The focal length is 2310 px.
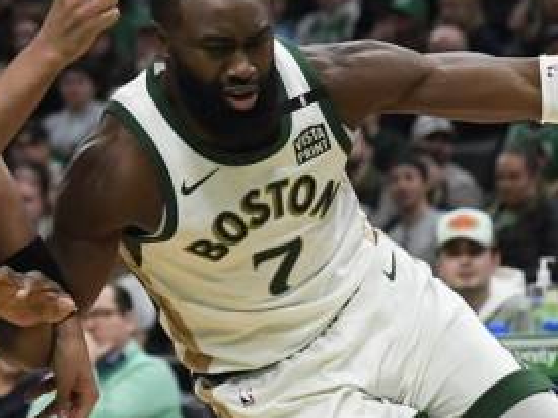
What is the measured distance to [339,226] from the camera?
528 centimetres

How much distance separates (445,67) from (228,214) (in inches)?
24.4

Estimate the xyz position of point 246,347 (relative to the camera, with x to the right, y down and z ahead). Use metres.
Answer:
(-0.07, 0.32, 5.24)

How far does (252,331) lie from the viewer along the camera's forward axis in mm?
5226

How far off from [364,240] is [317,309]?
0.27 meters

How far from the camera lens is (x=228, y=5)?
16.5 ft

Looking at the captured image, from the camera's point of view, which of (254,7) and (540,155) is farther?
(540,155)

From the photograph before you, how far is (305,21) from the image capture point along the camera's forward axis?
15.5 meters

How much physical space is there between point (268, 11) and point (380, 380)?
848 mm

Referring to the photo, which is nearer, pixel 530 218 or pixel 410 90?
pixel 410 90

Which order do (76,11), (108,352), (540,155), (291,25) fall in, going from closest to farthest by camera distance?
(76,11)
(108,352)
(540,155)
(291,25)

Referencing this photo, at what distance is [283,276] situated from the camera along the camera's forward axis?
5.19m

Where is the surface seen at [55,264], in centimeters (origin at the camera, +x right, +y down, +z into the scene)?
(-49, 12, 507)

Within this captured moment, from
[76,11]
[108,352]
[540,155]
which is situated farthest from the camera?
[540,155]

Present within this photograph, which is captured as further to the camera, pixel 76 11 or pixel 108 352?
pixel 108 352

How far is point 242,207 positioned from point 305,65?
377 mm

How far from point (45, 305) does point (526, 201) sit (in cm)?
723

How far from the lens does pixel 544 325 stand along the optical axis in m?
9.48

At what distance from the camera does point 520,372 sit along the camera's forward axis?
16.7 ft

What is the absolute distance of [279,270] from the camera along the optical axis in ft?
17.0

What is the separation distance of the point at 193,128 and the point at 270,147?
175 mm

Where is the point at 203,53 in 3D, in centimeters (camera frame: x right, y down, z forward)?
(-16, -34, 505)

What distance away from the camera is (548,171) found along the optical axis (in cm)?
1261
